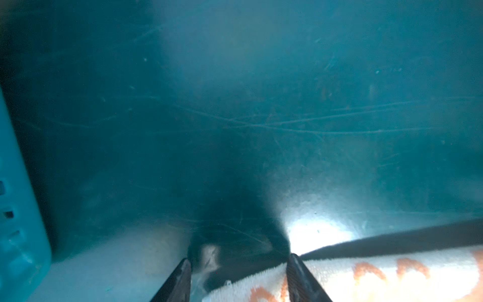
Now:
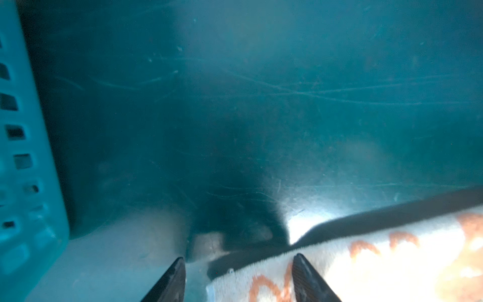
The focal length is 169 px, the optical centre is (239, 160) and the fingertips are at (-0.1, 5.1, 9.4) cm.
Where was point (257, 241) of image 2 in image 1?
[255, 254]
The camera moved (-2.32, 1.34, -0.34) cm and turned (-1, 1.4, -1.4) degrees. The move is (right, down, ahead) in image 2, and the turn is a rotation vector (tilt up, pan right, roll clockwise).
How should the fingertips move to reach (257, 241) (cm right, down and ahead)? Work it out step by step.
Match in image 1: (255, 254)
Lens distortion: small
Corrected for the turn = (255, 254) rotated by (1, -1.4, 1.4) degrees = (248, 250)
Shift in x = 248 − 257 = -9 px, too small to triangulate
Depth ≈ 9.9 cm
Right of the camera ≈ 1.1 cm
Down from the camera ≈ 4.4 cm
From the fingertips = (right, down, depth) − fingertips = (1.1, 4.4, 9.9) − (-0.1, 5.1, 9.4) = (1.2, -0.7, 0.5) cm
Between the fingers? maybe
